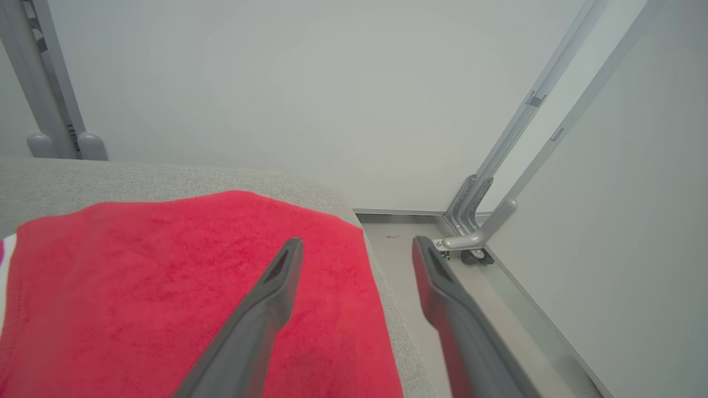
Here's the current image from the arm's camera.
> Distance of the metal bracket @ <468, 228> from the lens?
Looks like 900 millimeters.
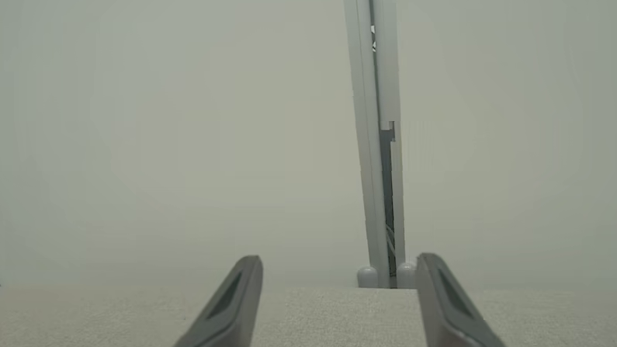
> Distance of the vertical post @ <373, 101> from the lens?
Looks like 627 millimeters.
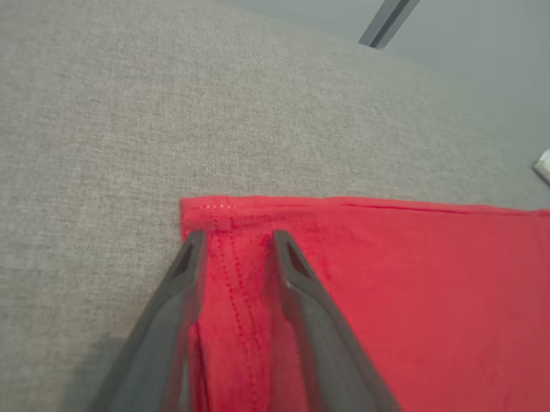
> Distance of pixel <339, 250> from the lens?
Looks like 119 millimeters.
